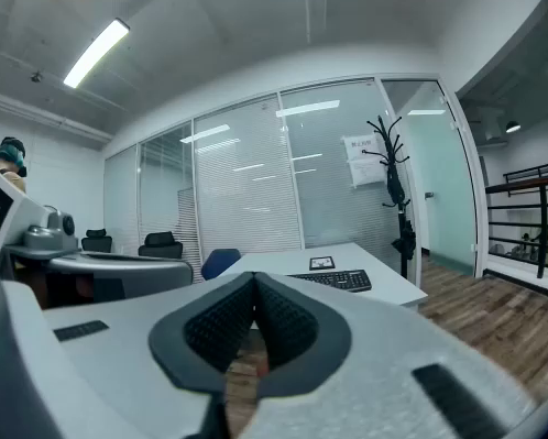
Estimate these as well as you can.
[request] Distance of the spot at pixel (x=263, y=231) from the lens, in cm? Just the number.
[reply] 160.5
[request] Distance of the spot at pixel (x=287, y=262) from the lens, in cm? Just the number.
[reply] 119.8
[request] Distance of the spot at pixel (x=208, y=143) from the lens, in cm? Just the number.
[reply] 166.8
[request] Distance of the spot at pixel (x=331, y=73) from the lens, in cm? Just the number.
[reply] 135.3
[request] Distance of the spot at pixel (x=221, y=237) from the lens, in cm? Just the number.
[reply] 169.1
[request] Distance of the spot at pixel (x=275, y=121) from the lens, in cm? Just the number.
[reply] 151.3
